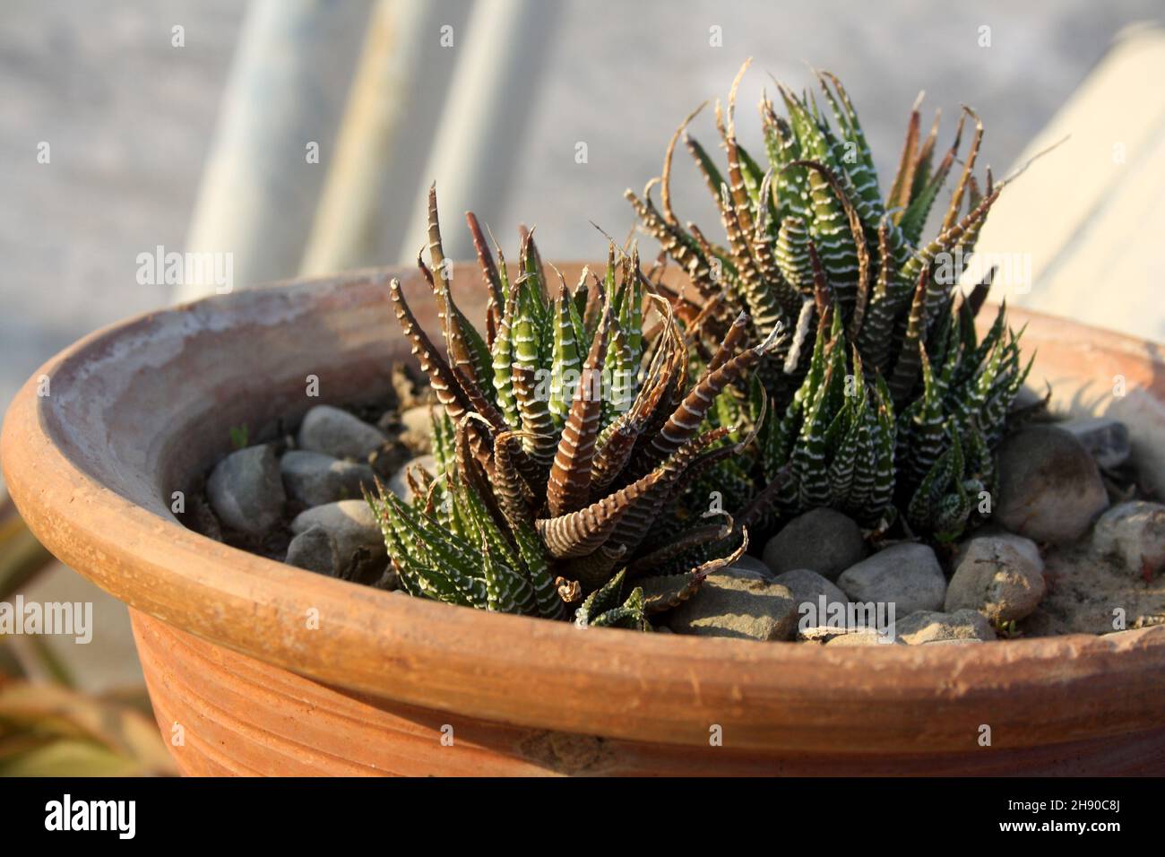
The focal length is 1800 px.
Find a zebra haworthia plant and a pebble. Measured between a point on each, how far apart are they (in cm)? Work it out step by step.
Zebra haworthia plant: pixel (854, 308), depth: about 45.9 cm
Pebble: pixel (737, 608), depth: about 40.3 cm
Difference in the image plane: about 7.9 cm
Depth difference = 45.9 - 40.3 = 5.6 cm
Straight-line distance = sqrt(difference in the image plane^2 + depth difference^2) = sqrt(7.9^2 + 5.6^2) = 9.7 cm
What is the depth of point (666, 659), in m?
0.341
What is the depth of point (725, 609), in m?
0.404
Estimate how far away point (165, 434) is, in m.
0.474
